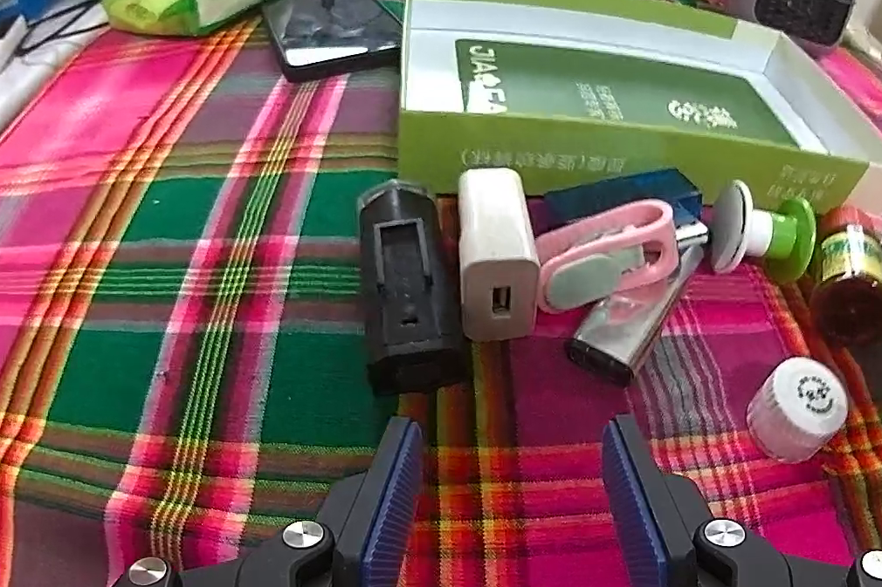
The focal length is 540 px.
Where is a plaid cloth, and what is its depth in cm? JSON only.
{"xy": [115, 358], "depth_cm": 13.4}
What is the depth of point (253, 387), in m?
0.14
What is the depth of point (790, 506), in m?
0.13
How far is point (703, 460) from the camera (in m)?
0.14
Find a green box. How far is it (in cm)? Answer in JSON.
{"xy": [566, 86], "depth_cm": 25.3}
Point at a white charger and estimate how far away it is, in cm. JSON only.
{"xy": [499, 255], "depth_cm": 13.5}
